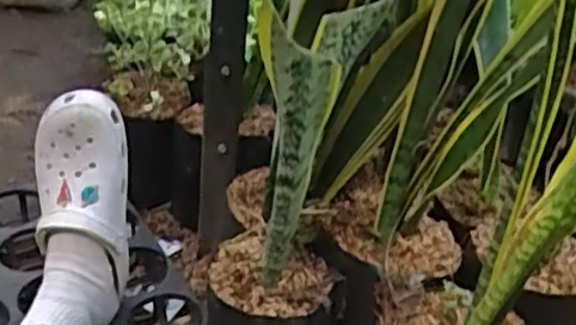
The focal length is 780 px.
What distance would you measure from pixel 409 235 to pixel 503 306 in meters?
0.193

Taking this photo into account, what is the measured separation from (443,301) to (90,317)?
0.392 m

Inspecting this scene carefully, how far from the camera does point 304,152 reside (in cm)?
76.2

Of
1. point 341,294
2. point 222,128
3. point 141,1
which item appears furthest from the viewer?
point 141,1

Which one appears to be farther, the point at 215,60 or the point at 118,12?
the point at 118,12

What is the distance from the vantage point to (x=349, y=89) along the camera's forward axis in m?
0.925

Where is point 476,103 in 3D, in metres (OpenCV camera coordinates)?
(0.205, -0.064, 0.868)

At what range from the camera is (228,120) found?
1014 mm

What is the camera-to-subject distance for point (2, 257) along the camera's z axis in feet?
3.598

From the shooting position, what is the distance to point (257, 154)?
105.2cm

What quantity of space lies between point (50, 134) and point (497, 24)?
0.593 m

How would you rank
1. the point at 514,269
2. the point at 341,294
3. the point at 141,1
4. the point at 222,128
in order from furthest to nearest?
the point at 141,1
the point at 222,128
the point at 341,294
the point at 514,269

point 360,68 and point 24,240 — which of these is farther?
point 24,240

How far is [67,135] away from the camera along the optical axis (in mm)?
865

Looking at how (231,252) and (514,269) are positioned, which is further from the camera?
(231,252)

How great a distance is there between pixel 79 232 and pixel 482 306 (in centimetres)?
43.7

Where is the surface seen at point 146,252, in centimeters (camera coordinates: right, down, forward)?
(-20.1, 12.8, 109.5)

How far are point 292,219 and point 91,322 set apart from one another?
264mm

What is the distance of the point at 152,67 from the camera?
1203 millimetres

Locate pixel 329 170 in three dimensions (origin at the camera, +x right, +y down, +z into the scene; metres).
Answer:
(0.052, 0.010, 0.986)

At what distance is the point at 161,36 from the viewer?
1.188 metres

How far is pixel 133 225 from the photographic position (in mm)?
1129

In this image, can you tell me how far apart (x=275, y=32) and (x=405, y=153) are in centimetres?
26.3
